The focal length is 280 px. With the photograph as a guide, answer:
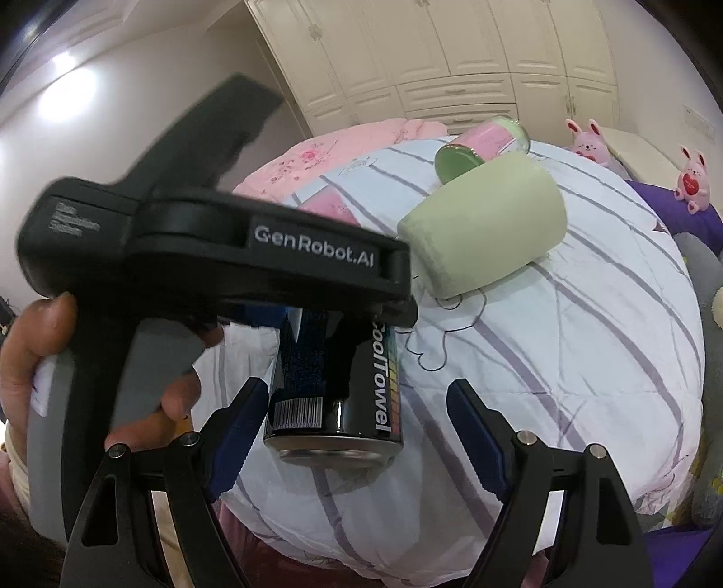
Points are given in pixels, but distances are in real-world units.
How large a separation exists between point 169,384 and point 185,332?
0.064 feet

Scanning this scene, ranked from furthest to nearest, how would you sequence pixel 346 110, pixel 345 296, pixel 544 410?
pixel 346 110 → pixel 544 410 → pixel 345 296

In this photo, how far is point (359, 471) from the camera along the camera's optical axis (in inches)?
4.99

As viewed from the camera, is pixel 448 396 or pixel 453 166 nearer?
pixel 448 396

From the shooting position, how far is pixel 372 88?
1481 mm

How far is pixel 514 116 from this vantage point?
49.64 inches

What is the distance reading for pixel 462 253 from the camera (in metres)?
0.145

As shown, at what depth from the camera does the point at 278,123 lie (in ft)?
8.855

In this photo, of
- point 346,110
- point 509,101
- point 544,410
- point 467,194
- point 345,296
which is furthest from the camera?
point 346,110

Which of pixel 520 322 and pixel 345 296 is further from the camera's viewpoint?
pixel 520 322

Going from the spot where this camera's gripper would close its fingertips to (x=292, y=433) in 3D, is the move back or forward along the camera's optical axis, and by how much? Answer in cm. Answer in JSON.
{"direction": "back", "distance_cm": 3.7}

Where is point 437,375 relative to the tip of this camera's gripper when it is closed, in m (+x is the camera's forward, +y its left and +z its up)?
(0.020, -0.044, 0.000)

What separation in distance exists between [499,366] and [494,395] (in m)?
0.018

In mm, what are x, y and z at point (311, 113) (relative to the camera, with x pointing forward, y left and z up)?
(1781, 357, 1549)

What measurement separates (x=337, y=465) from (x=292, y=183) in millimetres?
1014

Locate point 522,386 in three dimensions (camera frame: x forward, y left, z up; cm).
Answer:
(12.5, -8.7, -4.0)

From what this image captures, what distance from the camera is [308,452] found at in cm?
9.3

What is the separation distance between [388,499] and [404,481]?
1.2cm

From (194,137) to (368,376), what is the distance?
0.105 meters

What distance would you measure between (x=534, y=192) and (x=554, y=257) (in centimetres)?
6.4

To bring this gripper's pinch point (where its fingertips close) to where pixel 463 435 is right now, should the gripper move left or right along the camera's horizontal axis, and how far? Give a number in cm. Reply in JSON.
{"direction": "right", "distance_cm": 3.9}

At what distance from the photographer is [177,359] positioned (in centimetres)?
8.1

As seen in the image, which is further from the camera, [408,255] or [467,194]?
[467,194]

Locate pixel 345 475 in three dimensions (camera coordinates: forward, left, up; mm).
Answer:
(128, 6, -86)

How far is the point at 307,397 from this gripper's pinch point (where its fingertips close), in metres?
0.036

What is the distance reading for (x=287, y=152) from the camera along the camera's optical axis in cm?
138.3

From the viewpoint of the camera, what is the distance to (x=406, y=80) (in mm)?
1359
